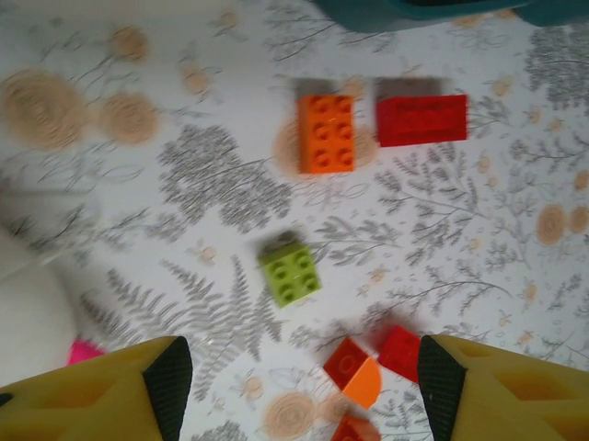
Q: Is the green brick at pixel x=290, y=270 on the gripper's line, within 2.9cm? True or false?
A: False
Q: how far ahead of the gripper tips is the green brick at pixel x=290, y=270 along its axis
A: 12.0cm
